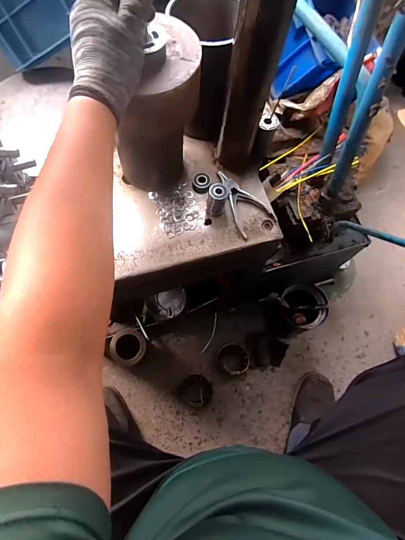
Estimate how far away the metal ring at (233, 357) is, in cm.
89.1
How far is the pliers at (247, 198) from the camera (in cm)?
56.4
